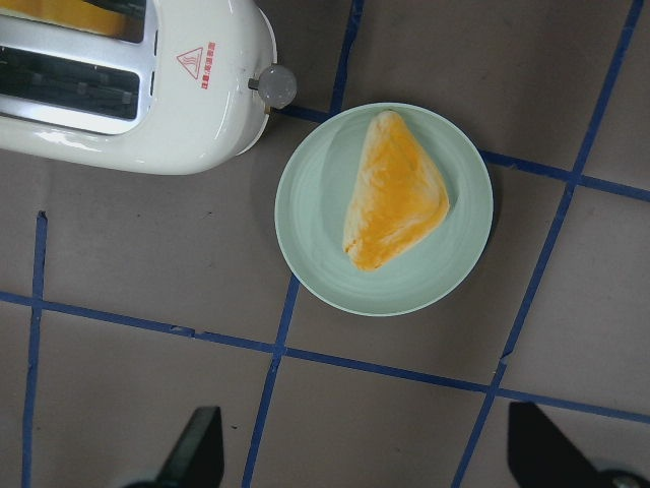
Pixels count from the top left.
(1) If I wanted my jaws lined up with the red triangle sticker seen at x=193, y=62, how far would I slide sideways?
Solution: 8.7 centimetres to the left
(2) how far ahead of the gripper tips is the red triangle sticker seen at x=193, y=62 along its axis
Solution: about 11.7 centimetres
(3) Up or down from the gripper's aim in the wrist cam: how far to the red triangle sticker seen at x=193, y=62?
Solution: 15.0 centimetres up
